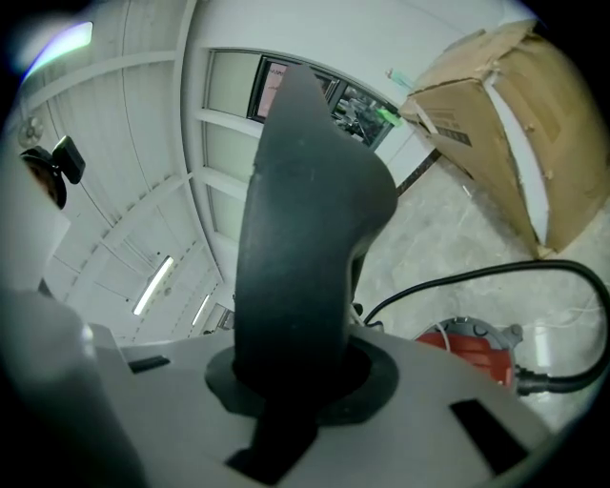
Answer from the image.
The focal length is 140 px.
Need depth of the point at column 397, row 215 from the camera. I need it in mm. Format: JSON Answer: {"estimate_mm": 1198}
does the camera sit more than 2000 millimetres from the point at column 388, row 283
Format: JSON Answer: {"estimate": false}
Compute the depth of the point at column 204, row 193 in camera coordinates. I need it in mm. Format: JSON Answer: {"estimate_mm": 2185}
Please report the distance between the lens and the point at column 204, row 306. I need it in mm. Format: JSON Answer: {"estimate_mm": 4179}
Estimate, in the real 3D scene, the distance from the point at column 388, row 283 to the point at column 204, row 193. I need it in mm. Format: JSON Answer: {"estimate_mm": 2986}
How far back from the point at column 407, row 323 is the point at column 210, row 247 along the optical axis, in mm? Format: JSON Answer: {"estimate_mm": 2963}
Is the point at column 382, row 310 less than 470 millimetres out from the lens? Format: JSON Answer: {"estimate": false}
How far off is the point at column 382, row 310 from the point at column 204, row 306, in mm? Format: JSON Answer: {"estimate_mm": 5501}
